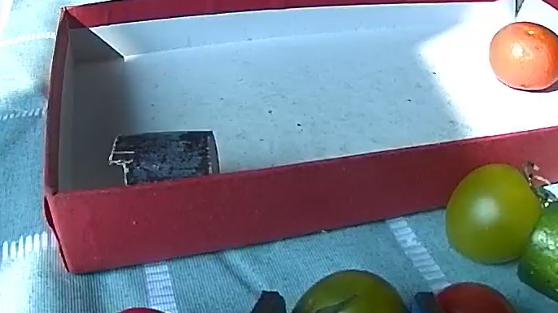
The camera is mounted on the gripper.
Would cropping away the right half of this picture keep the orange seen at column 529, row 57 in view?

No

Sweeping a ruler's edge top-to-bottom across the picture, which object does it meet first, the orange seen at column 529, row 57 or the green tomato seen at column 492, row 211?

The orange

